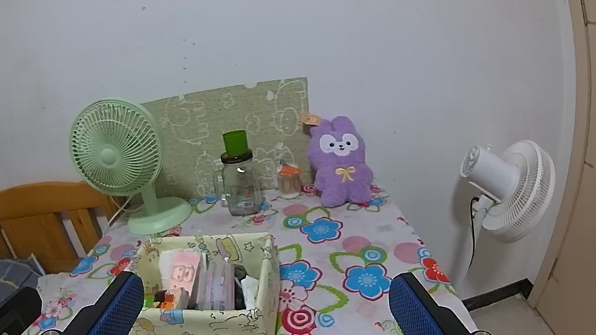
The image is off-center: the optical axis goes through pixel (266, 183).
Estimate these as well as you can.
Tell me the x, y and z of the white floor fan as seen from the camera, in meters, with x right, y down, z forward.
(0.640, -0.018, 0.562)
Where in 3D space is the purple plush rabbit, relative to the camera? Use the camera axes x right, y down, z forward and give the answer in meters.
(0.159, -0.090, 0.656)
